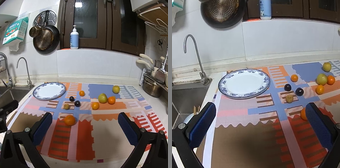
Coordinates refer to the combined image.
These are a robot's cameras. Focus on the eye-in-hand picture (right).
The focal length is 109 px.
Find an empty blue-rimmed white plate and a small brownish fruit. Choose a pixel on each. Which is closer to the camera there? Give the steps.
Empty blue-rimmed white plate: at (230, 93), depth ≈ 38.4 cm
Small brownish fruit: at (289, 98), depth ≈ 33.2 cm
Depths: 33.2 < 38.4
Answer: small brownish fruit
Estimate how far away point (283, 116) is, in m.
0.291
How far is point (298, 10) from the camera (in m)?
0.549
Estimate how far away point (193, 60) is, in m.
0.537
